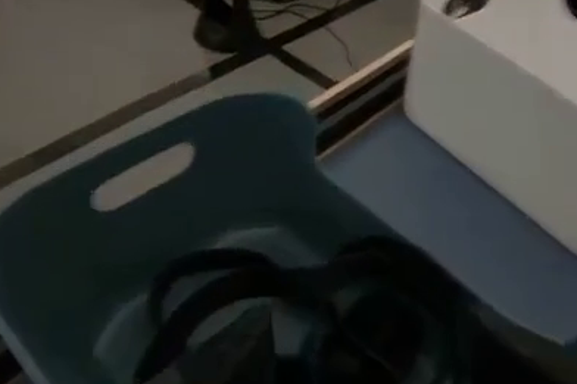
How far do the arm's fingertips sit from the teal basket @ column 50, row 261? roughly 13.2 cm
